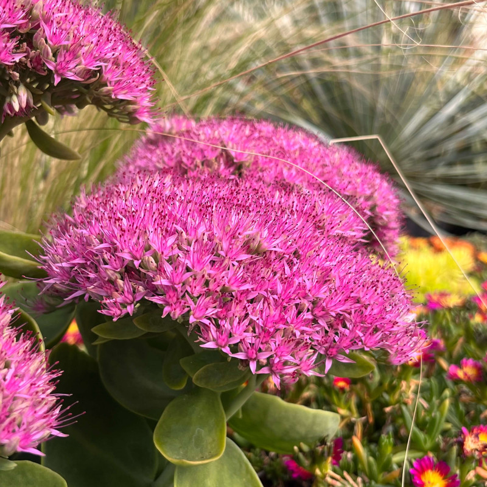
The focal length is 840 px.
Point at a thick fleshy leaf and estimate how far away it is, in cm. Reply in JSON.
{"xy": [282, 423], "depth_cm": 30.3}
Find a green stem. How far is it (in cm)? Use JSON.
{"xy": [245, 394], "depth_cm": 27.9}
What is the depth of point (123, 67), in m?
0.286
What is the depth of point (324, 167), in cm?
35.7
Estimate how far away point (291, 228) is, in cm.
27.6
